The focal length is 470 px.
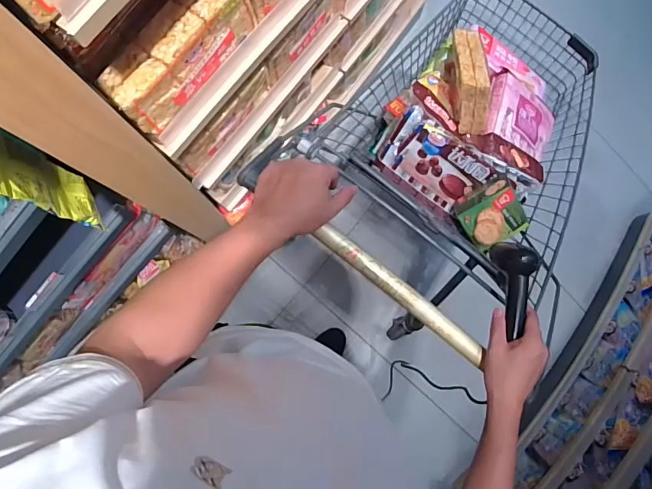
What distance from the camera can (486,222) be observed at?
910 mm

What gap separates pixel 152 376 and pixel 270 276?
1130 millimetres

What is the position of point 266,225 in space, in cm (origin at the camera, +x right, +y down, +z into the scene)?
(-6.6, -2.1, 52.2)

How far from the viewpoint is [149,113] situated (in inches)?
21.51

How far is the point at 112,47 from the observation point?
1.756 ft

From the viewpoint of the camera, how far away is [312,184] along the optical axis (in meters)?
0.565

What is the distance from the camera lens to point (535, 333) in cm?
55.4

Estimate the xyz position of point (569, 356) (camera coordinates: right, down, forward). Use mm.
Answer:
(838, 368, 1393)

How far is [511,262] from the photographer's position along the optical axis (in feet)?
1.945

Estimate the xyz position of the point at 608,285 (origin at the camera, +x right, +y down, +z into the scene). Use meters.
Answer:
(1.003, 0.153, 1.416)

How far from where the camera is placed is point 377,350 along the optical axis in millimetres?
1474

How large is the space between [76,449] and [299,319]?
1.287m

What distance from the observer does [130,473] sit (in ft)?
0.683

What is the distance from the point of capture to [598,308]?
4.548 ft

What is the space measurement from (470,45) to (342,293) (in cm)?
84.2
